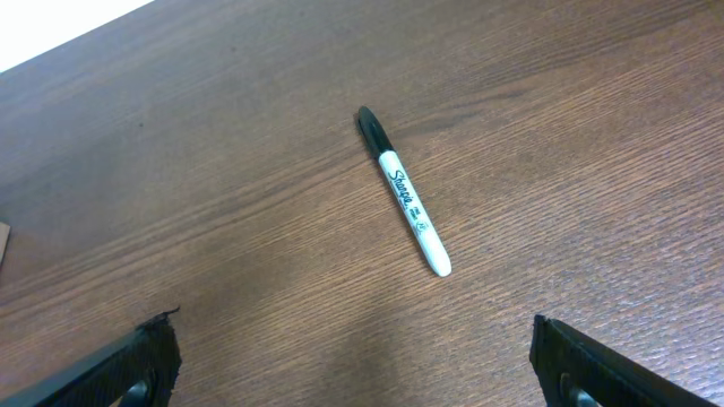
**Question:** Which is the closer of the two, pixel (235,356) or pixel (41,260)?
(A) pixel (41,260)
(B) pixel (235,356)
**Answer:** (B) pixel (235,356)

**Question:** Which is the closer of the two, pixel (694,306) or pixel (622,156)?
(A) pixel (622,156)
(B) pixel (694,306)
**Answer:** (B) pixel (694,306)

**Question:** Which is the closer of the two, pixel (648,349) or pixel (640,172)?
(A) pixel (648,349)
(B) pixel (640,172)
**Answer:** (A) pixel (648,349)

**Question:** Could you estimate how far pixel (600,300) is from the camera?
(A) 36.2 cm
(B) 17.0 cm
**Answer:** (B) 17.0 cm

